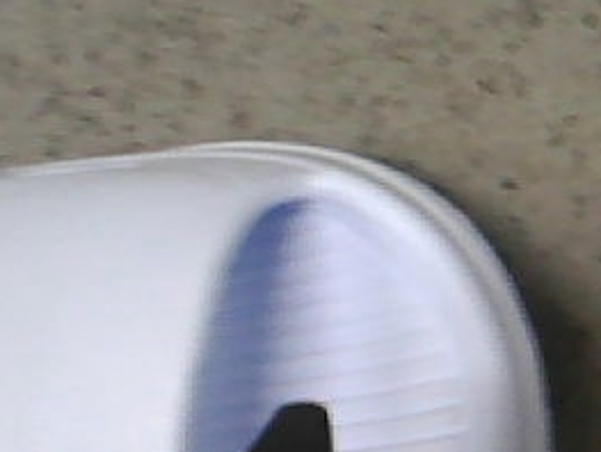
Going straight from the surface at (243, 441) to the surface at (215, 42) covers 10 cm.
Going straight from the surface at (28, 373) to the surface at (252, 39) covers 9 cm.
The camera sees the surface at (307, 391) at a depth of 18 cm.
Seen from the camera, the surface at (252, 39) lies at a depth of 24 cm.
